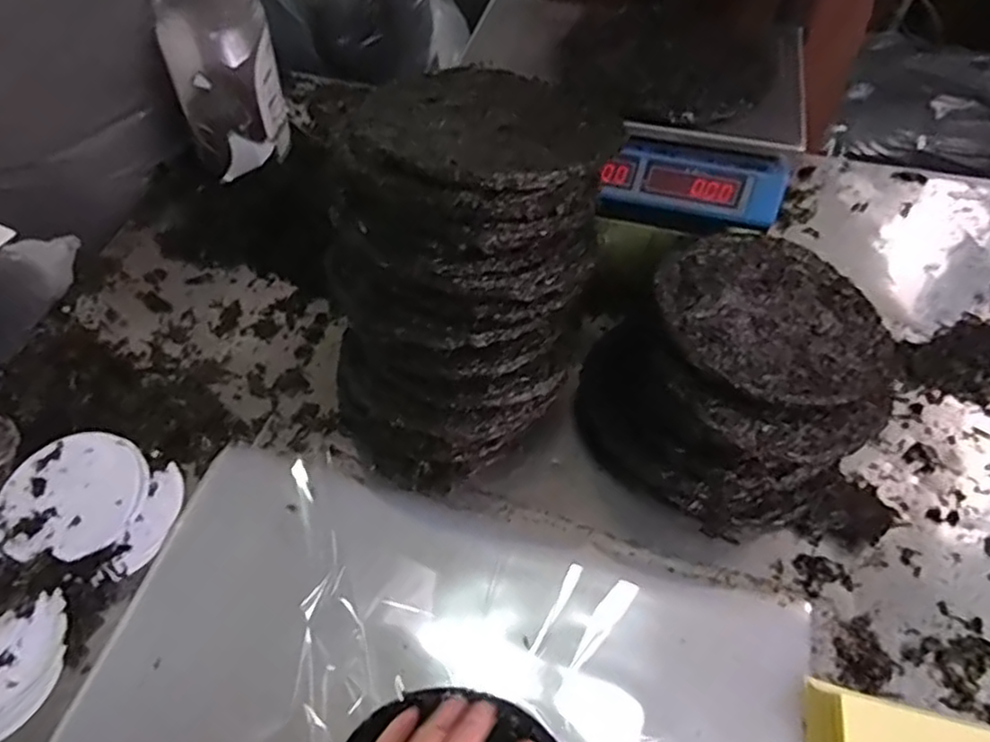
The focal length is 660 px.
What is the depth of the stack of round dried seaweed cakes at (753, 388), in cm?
59.0
